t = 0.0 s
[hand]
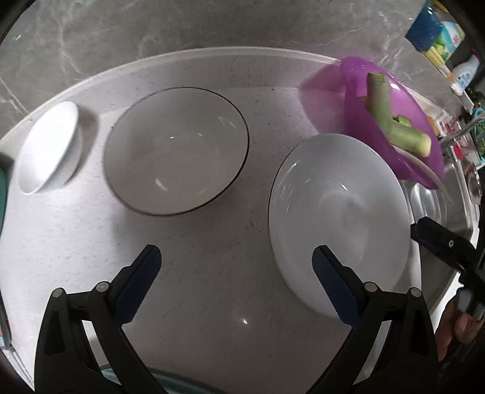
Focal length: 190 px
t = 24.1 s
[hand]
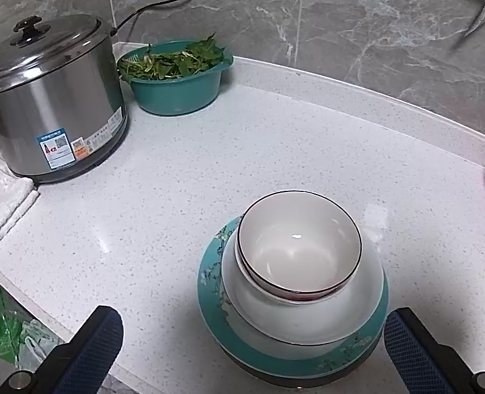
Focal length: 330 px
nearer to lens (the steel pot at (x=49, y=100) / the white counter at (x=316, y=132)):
steel pot
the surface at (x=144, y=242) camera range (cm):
38
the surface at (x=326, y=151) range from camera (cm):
51
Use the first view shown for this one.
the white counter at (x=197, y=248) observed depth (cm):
19
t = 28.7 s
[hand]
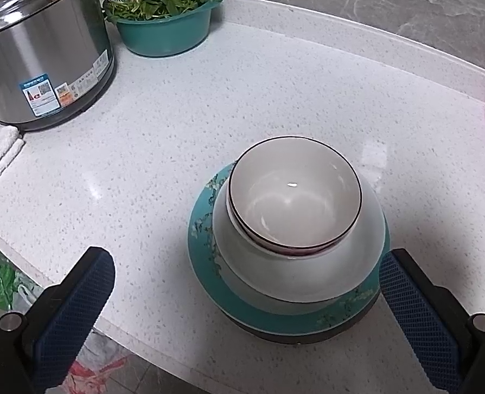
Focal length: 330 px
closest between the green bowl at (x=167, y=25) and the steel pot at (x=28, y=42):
steel pot
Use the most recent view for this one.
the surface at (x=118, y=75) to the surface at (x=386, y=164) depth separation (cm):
10
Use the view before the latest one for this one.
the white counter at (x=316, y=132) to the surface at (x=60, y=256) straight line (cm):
43
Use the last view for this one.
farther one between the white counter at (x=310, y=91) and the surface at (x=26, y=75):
white counter at (x=310, y=91)
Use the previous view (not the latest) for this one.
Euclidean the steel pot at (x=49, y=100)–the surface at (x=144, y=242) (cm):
23
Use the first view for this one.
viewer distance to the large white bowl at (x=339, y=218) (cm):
20
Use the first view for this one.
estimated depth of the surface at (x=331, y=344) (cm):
17
